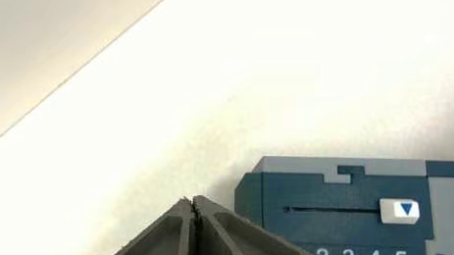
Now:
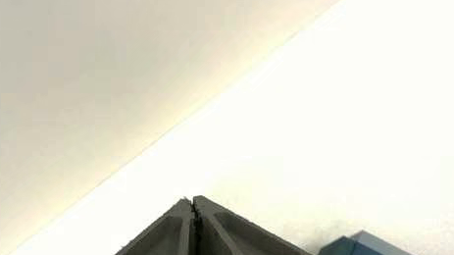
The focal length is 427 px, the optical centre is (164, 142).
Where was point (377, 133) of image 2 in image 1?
[313, 61]
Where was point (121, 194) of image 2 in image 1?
[17, 151]
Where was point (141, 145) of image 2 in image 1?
[37, 90]
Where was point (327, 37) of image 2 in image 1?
out of view
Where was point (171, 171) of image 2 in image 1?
[75, 119]
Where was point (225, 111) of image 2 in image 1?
[137, 44]
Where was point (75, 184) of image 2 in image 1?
out of view
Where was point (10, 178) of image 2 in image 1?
out of view
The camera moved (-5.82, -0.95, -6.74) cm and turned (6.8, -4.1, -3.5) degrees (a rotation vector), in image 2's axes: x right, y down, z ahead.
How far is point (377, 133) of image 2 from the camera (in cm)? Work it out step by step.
In image 1: (313, 61)
Lens distortion: small
Without the rotation = (313, 61) rotated by (-6.8, 4.1, 3.5) degrees = (349, 121)
Disparity in x = 349 - 377 = -28 px
Pixels from centre = 349 - 164 = 185 px
Depth = (focal length * move right - pixels from centre * move ahead) / disparity = (427 * (-5.82) - 185 * (-6.74)) / (-28) = (-2485.14 - (-1246.9)) / (-28) = -1238.24 / (-28) = 44.2 cm
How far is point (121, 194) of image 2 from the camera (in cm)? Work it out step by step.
In image 1: (17, 151)
Lens distortion: small
Without the rotation = (17, 151) rotated by (-6.8, 4.1, 3.5) degrees = (48, 193)
Disparity in x = 48 - 121 = -73 px
Pixels from centre = 48 - 164 = -116 px
Depth = (focal length * move right - pixels from centre * move ahead) / disparity = (427 * (-5.82) - (-116) * (-6.74)) / (-73) = (-2485.14 - 781.84) / (-73) = -3266.98 / (-73) = 44.8 cm
